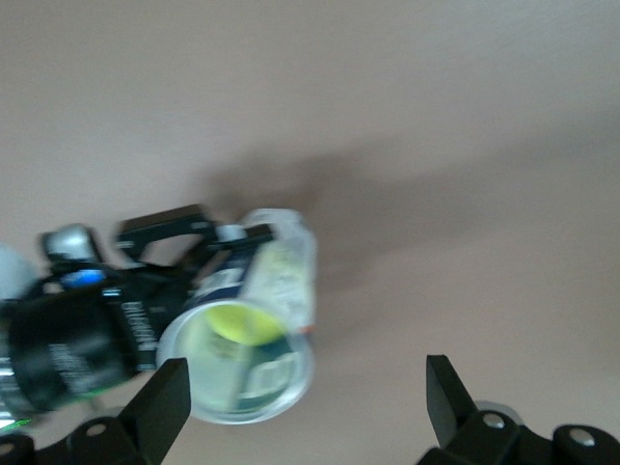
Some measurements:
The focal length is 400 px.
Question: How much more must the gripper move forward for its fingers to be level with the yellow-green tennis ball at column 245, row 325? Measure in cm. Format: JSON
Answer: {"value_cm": 9.9}

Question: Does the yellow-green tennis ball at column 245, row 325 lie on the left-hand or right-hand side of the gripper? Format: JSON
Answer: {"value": "left"}

